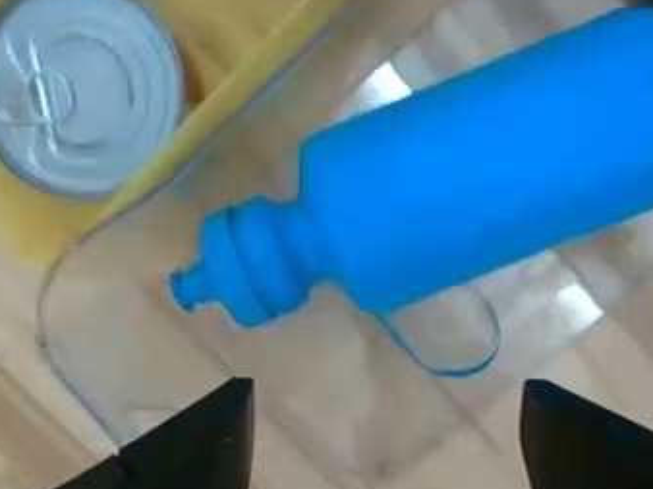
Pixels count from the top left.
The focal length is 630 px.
Operator: If the end effector should aim straight at the blue bottle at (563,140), what in-plane move is needed (centimetres)?
Robot: right: 6.7 cm / up: 3.1 cm
Operator: If the end effector should aim straight at the can at (78,64), what in-plane move is needed (centimetres)?
Robot: left: 11.2 cm / up: 5.5 cm
Operator: What's the camera depth reading for the can at (78,64) (centimetres)?
Robot: about 25.0 cm
Operator: how much further does the gripper need to advance to be level with the blue bottle
Report lengths in centimetres.
Robot: about 11.8 cm
